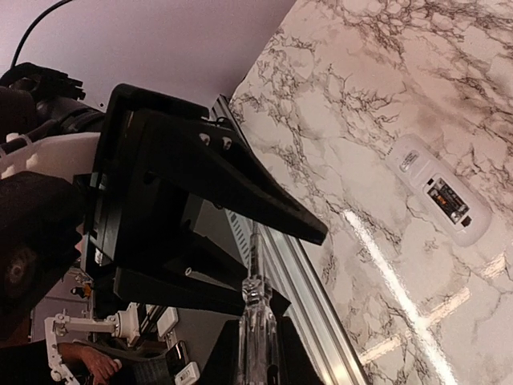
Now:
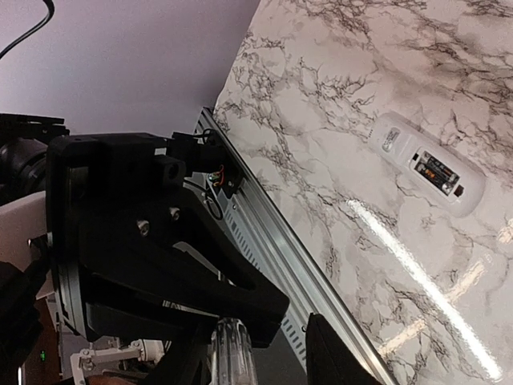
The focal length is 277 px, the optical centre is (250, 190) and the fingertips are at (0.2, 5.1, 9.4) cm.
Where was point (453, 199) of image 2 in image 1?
[459, 228]
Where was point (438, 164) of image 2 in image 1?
[451, 193]
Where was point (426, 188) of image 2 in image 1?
[434, 213]
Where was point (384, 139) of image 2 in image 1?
[403, 159]
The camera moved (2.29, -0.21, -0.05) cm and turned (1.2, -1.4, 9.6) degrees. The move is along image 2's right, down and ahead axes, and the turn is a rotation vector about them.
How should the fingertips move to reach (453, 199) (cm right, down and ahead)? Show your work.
Same point in image 1: (459, 228)
Lens distortion: too large to triangulate
Depth ≈ 20.1 cm
Right of the camera ≈ 18.1 cm
Down from the camera ≈ 0.8 cm
Offset = (right, down, depth) - fingertips = (18.1, 0.8, 20.1) - (0.2, 5.1, 9.4) = (17.9, -4.3, 10.7) cm
Between the fingers? no
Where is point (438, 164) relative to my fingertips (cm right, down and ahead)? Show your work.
Same point in image 1: (451, 193)
Lens distortion: too large to triangulate
Depth ≈ 21.4 cm
Right of the camera ≈ 17.4 cm
Down from the camera ≈ -2.4 cm
Offset = (right, down, depth) - fingertips = (17.4, -2.4, 21.4) - (0.2, 5.1, 9.4) = (17.2, -7.5, 12.0) cm
Between the fingers? no
